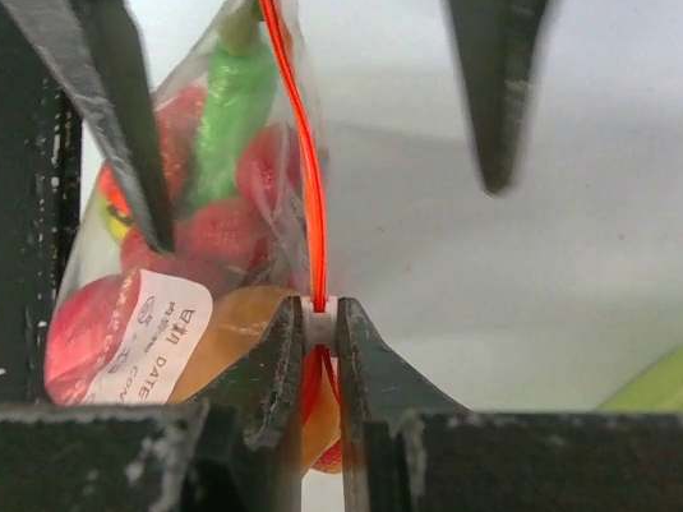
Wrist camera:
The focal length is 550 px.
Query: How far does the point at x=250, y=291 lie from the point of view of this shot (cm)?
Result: 17.1
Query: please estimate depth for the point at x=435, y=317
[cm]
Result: 44.6
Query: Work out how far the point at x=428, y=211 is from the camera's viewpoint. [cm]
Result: 44.6
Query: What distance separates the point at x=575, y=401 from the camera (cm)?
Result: 48.3
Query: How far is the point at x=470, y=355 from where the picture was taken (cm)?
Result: 45.4
